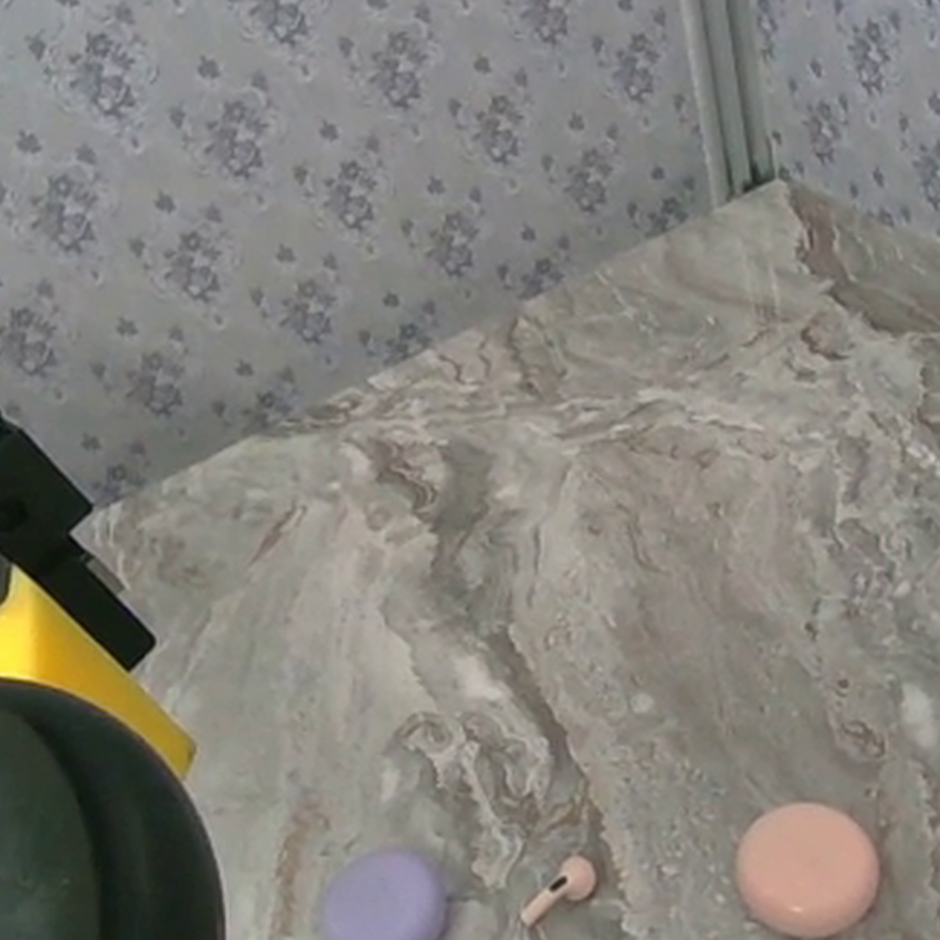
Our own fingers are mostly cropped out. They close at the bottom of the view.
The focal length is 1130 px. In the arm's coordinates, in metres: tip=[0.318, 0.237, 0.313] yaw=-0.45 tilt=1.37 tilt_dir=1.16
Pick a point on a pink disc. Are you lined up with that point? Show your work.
Pink disc: at (808, 869)
Going straight down, the gripper lands: below the image
Gap right in the image ≈ 0.041 m
Gap up in the image ≈ 0.183 m
Image right, in the arm's axes = (cos(yaw), sin(yaw)) = (cos(-0.45), sin(-0.45)) = (0.900, -0.435)
Image up, in the arm's axes = (-sin(yaw), cos(yaw)) = (0.435, 0.900)
Move = gap right · image right + gap up · image up = 0.041 · (0.900, -0.435) + 0.183 · (0.435, 0.900) = (0.117, 0.147) m
Target = tip + move = (0.318, 0.237) + (0.117, 0.147) = (0.435, 0.384) m
Length of the move = √(0.117² + 0.147²) = 0.188 m
Lined up (within 0.02 m)? 0.188 ≥ 0.02, so no
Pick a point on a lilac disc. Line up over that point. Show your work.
Lilac disc: at (383, 912)
Going straight down, the gripper lands: below the image
Gap right in the image ≈ -0.116 m
Gap up in the image ≈ 0.194 m
Image right, in the arm's axes = (cos(yaw), sin(yaw)) = (cos(-0.45), sin(-0.45)) = (0.900, -0.435)
Image up, in the arm's axes = (-sin(yaw), cos(yaw)) = (0.435, 0.900)
Move = gap right · image right + gap up · image up = -0.116 · (0.900, -0.435) + 0.194 · (0.435, 0.900) = (-0.020, 0.225) m
Target = tip + move = (0.318, 0.237) + (-0.020, 0.225) = (0.298, 0.462) m
Length of the move = √((-0.020)² + 0.225²) = 0.226 m
Lined up before the move (within 0.02 m)? 0.226 ≥ 0.02, so no
